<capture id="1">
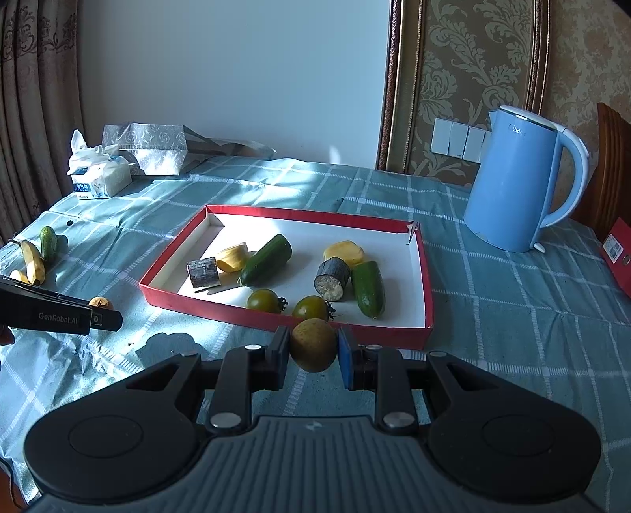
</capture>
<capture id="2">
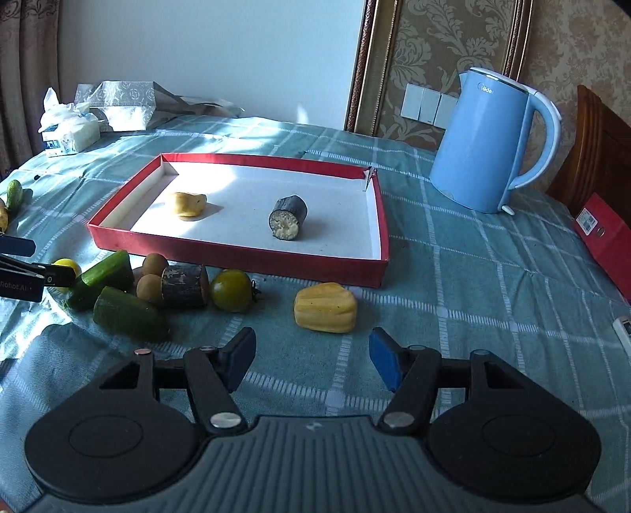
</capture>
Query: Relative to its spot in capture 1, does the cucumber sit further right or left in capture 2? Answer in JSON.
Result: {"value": "left"}
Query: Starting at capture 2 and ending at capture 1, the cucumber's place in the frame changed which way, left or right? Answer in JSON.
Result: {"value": "right"}
